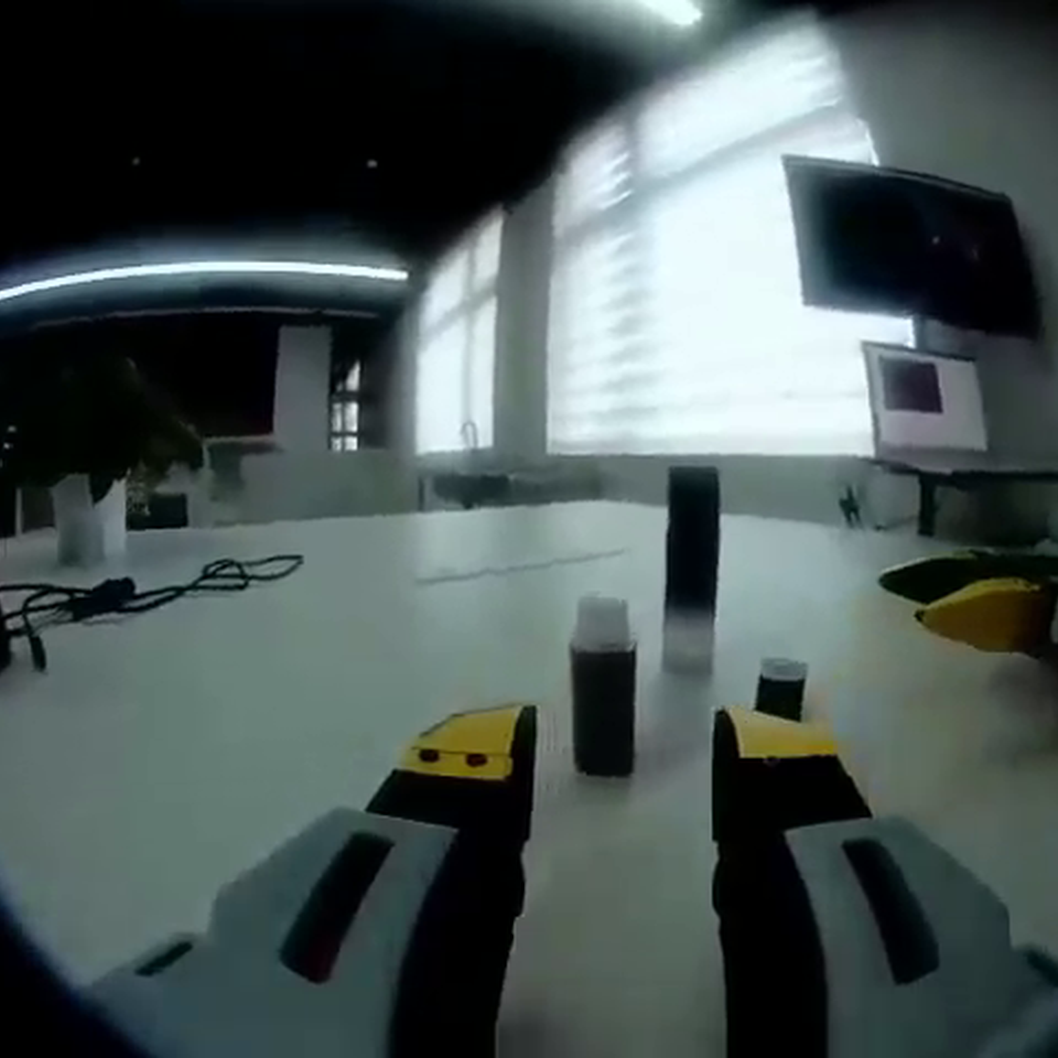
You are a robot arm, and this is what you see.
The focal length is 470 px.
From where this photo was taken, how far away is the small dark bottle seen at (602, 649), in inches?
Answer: ~6.4 in.
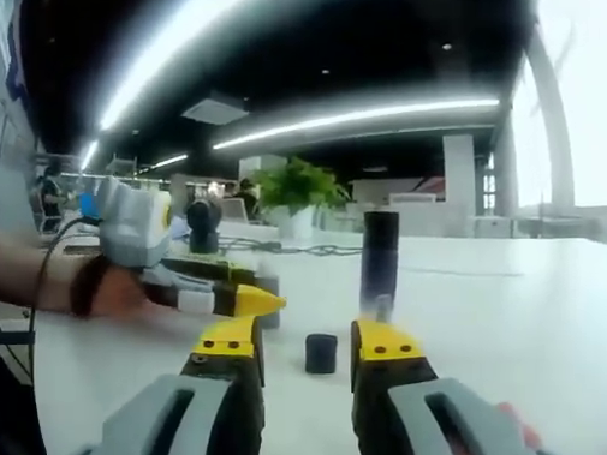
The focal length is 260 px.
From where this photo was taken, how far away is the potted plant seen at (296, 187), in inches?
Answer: ~36.1 in.
